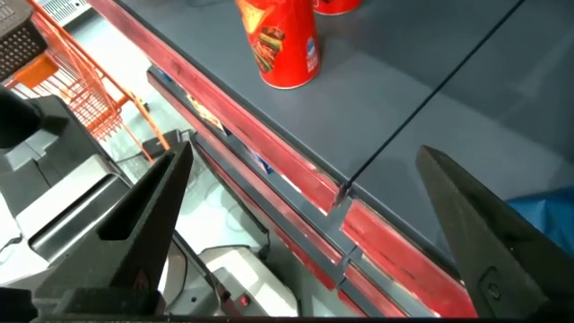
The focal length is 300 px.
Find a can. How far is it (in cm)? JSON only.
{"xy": [278, 21], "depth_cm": 22.8}
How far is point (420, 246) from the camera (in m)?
0.218
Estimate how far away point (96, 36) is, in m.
2.112
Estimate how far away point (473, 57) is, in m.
0.286
